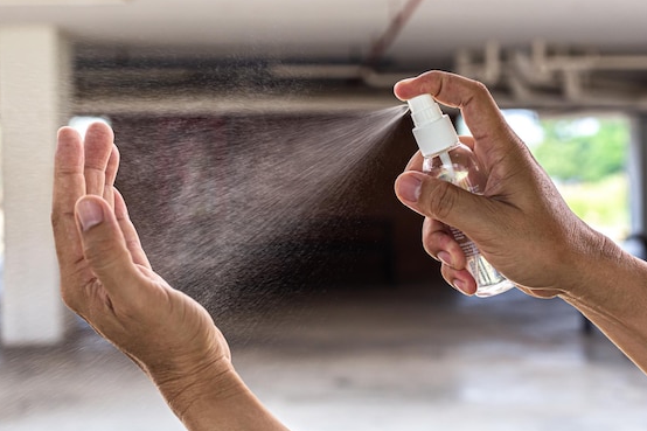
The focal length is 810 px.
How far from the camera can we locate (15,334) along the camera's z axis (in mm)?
3882

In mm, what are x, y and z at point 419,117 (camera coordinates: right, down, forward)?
(70, -72, 589)

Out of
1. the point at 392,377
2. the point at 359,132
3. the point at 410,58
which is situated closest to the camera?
the point at 359,132

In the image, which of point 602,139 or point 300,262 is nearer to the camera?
point 300,262

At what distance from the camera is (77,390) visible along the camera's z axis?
380 cm

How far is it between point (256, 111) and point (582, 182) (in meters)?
13.9

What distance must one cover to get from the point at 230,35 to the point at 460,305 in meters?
2.95

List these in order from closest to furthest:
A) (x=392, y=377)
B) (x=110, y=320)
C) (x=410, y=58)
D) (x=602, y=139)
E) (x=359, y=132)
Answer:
(x=110, y=320) < (x=359, y=132) < (x=392, y=377) < (x=410, y=58) < (x=602, y=139)

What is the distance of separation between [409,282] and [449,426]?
516 cm

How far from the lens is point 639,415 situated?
3.12 meters

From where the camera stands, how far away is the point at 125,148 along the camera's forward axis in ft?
3.71

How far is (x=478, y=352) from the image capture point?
4.44 m

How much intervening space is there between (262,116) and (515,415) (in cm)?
228

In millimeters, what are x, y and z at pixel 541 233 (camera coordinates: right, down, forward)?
(145, 12, 538)

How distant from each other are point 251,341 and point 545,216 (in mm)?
4350

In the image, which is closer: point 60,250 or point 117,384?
point 60,250

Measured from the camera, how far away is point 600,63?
5748 millimetres

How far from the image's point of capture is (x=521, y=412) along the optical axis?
314 centimetres

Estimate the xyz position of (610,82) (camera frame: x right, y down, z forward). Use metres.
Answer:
(2.55, -1.19, 7.18)

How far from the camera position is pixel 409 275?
8350 millimetres

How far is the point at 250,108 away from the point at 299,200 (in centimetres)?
14

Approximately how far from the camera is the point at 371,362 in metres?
4.14

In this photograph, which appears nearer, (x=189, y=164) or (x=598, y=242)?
(x=598, y=242)
